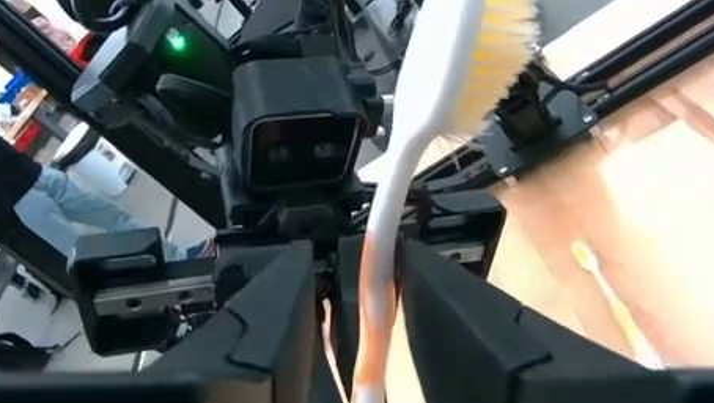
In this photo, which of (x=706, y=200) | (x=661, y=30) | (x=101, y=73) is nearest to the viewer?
(x=101, y=73)

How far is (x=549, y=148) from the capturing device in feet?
1.97

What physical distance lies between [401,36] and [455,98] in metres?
2.64

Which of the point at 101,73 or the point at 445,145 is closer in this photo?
the point at 101,73

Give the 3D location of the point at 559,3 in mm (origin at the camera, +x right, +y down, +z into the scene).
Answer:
(895, -880, 2299)

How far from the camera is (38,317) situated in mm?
3665

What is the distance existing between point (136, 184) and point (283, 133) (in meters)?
4.51

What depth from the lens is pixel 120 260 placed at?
0.627ft

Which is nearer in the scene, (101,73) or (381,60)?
(101,73)

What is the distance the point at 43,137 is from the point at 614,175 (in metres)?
5.22

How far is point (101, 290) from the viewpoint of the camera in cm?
19.3

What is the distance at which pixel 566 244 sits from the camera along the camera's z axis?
534 mm

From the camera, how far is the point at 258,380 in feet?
0.18

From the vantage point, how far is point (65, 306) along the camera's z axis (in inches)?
141.09

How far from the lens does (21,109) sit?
4462mm

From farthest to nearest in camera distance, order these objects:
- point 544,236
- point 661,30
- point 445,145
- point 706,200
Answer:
point 445,145
point 661,30
point 544,236
point 706,200

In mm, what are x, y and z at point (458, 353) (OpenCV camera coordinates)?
(15, 22, 78)

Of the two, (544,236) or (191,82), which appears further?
(544,236)

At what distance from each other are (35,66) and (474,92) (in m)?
0.53

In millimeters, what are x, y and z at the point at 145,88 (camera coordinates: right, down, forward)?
(-98, -52, 227)

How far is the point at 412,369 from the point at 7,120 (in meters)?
4.99

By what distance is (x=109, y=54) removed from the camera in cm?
22.6
